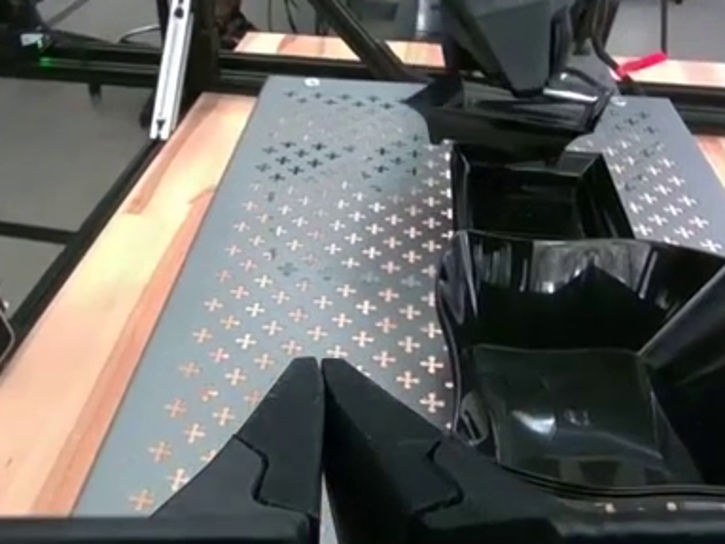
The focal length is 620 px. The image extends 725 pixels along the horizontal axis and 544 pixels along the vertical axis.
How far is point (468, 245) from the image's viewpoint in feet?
0.646

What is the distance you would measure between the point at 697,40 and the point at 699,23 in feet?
0.816

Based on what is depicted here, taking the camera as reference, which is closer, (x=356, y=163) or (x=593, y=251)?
(x=593, y=251)

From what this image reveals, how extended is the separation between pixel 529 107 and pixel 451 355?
0.368ft

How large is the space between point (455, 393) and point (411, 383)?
15mm

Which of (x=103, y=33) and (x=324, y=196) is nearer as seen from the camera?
(x=324, y=196)

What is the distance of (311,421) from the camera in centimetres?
7.9

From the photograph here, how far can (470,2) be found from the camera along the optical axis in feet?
0.793

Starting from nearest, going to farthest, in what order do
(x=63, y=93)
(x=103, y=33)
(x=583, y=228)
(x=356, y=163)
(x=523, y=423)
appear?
(x=523, y=423), (x=583, y=228), (x=356, y=163), (x=63, y=93), (x=103, y=33)

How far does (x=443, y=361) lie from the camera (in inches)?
8.33

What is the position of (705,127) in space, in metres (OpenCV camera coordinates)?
(0.334, -0.142, 0.662)

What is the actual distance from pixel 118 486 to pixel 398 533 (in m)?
0.128

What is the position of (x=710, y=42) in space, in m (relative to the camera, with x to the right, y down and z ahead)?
(1.602, -1.065, 3.134)

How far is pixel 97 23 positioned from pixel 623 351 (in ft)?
11.265

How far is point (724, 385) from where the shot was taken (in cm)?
18.4

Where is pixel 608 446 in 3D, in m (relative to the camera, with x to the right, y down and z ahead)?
(0.069, 0.050, 0.186)

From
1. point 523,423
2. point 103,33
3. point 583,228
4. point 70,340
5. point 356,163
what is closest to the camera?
point 523,423

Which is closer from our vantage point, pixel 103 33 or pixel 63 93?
pixel 63 93

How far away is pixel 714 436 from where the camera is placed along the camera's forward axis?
0.594 ft

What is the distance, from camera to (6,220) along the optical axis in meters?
1.829

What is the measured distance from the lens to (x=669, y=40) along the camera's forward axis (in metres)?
3.131

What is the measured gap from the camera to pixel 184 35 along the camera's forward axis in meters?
0.620

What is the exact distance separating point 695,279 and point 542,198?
90 mm
